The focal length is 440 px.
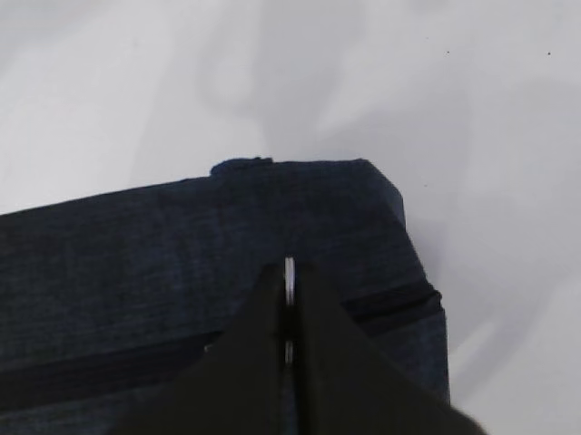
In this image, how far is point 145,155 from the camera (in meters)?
0.384

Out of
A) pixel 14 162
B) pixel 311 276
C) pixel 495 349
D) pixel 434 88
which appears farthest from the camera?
pixel 14 162

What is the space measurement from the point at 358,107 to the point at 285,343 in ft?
0.878

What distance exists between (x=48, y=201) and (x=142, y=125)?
0.355ft

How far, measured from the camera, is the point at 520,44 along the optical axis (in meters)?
0.327

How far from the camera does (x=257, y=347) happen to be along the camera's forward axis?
0.258ft

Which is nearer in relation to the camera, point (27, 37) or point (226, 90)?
point (226, 90)

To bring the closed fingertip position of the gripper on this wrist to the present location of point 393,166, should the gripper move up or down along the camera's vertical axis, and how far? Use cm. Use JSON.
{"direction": "up", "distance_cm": 5.1}

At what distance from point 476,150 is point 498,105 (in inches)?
1.47

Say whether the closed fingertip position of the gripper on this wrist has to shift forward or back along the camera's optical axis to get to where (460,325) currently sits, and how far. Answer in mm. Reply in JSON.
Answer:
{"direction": "forward", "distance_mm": 167}

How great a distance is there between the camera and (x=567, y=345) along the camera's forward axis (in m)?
0.270

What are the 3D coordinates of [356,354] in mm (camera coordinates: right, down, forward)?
(11, 26, 77)

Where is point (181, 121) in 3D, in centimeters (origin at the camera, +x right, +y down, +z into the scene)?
(-9.6, -6.8, 38.4)

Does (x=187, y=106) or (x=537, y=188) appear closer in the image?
(x=537, y=188)

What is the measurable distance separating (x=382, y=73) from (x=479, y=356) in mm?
214

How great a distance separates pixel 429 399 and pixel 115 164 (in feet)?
1.227

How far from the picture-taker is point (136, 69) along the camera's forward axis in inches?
16.15

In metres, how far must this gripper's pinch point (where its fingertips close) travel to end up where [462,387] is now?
0.210

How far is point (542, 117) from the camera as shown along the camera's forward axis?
1.016 ft

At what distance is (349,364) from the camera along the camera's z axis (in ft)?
0.241

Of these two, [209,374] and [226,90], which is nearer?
[209,374]

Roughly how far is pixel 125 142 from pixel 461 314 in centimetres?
30.2

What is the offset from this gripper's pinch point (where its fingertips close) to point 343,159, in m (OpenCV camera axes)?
(0.040, -0.057, 0.218)

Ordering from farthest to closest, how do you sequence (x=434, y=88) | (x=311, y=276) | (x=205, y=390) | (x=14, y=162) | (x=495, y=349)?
(x=14, y=162), (x=434, y=88), (x=495, y=349), (x=311, y=276), (x=205, y=390)

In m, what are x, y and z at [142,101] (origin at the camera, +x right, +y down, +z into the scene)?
(-0.134, -0.089, 0.399)

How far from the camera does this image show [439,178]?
0.316 meters

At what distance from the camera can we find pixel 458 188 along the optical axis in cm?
31.1
